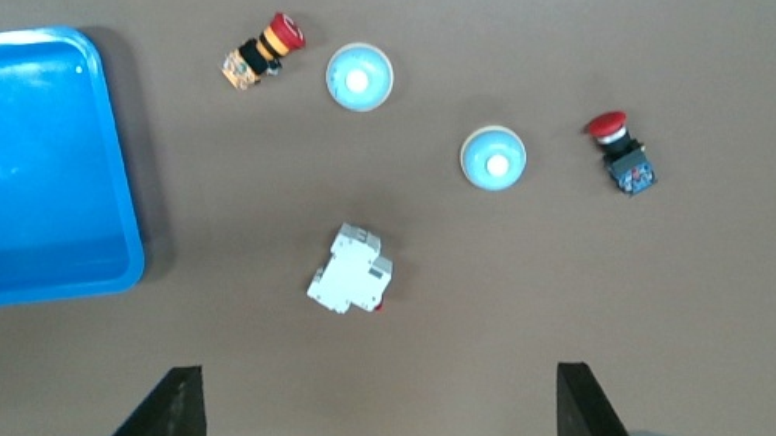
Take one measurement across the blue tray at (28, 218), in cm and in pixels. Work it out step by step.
Real span ≈ 26.4 cm
Edges: (4, 33), (33, 300)
Span in the image = sqrt((33 - 4)^2 + (300 - 33)^2) = 269 px
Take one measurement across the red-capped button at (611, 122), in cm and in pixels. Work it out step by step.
Real span ≈ 3.6 cm
Edges: (590, 133), (625, 115)
Span in the image = sqrt((625 - 590)^2 + (133 - 115)^2) = 39 px
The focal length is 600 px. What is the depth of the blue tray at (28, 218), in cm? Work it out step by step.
Distance = focal length * real span / span in the image = 600 * 26.4 / 269 = 58.9 cm
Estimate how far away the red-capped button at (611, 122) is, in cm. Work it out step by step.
Distance = focal length * real span / span in the image = 600 * 3.6 / 39 = 55.4 cm
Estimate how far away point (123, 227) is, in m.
0.586
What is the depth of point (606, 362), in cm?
65.2
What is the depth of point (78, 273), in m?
0.612
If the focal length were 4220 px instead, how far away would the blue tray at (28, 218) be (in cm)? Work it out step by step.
Distance = focal length * real span / span in the image = 4220 * 26.4 / 269 = 414.2 cm
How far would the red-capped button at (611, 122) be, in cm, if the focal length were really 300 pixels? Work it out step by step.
Distance = focal length * real span / span in the image = 300 * 3.6 / 39 = 27.7 cm
